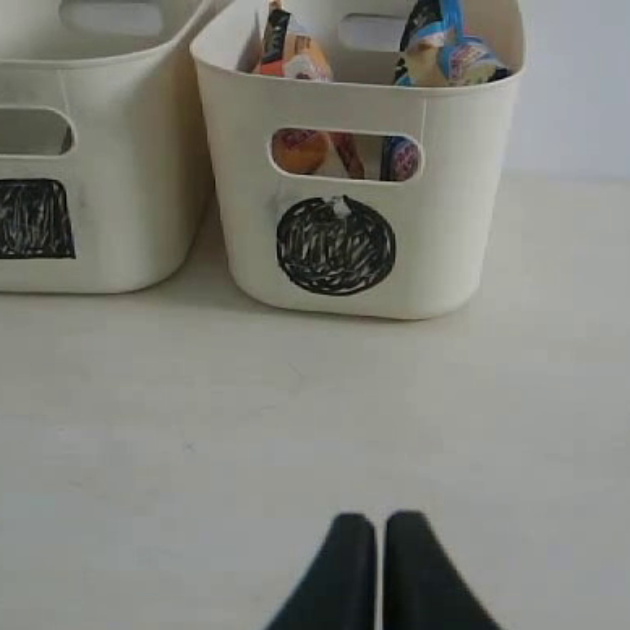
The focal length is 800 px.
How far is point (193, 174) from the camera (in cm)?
49.5
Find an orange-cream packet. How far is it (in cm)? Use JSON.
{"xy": [292, 49], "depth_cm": 49.0}
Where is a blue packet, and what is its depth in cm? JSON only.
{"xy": [442, 41], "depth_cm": 49.3}
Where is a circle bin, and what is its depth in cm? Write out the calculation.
Pixel: (360, 211)
Opposite edges: (214, 159), (501, 159)
Span in pixels = 501 − 214 = 287 px
True span ≈ 15.5 cm
Depth = focal length × true span ÷ span in pixels = 800 × 15.5 ÷ 287 = 43.2 cm
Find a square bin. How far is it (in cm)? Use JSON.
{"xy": [26, 178], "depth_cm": 41.9}
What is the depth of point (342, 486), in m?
0.367
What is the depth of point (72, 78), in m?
0.387
